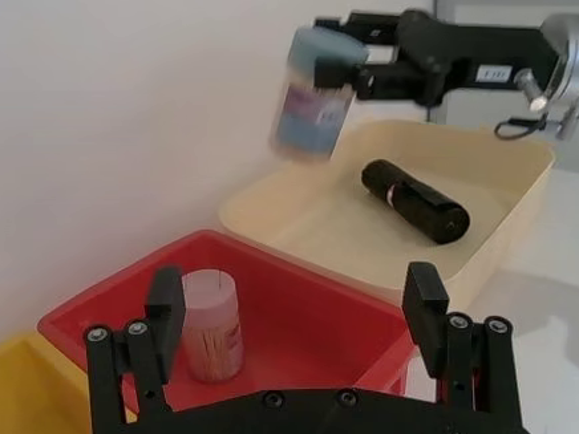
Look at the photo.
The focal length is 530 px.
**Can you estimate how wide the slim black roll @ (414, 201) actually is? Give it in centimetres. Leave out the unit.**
4.9

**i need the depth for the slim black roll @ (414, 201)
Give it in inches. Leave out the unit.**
24.1

